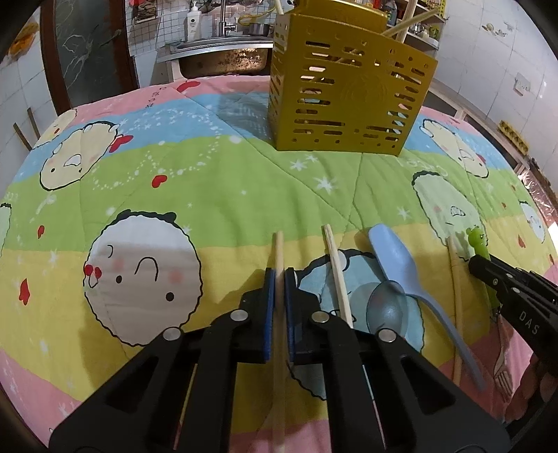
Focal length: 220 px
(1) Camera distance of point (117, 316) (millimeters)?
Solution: 96 mm
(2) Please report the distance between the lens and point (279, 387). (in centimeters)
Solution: 8.8 cm
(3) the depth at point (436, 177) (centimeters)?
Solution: 20.0 cm
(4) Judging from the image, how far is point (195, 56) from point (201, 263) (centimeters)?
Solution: 99.3 cm
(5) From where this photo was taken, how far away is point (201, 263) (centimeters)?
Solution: 12.5 cm
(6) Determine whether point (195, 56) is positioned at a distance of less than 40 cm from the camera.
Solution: no
